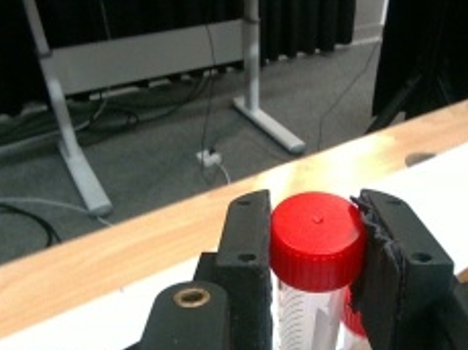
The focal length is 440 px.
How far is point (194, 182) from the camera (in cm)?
152.6
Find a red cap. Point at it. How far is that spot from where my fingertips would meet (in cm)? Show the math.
Where the fingertips would meet: pixel (310, 243), depth ≈ 11.4 cm
Red cap: pixel (316, 224), depth ≈ 8.6 cm
Forward = object depth − fingertip depth = 8.6 − 11.4 = -2.8 cm
Right of the fingertips ≈ -0.1 cm
Down from the fingertips ≈ -0.5 cm
Distance = √(forward² + right² + down²) = √((-2.8)² + (-0.1)² + (-0.5)²) = 2.8 cm
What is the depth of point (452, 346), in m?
0.07
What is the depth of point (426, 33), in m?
1.40
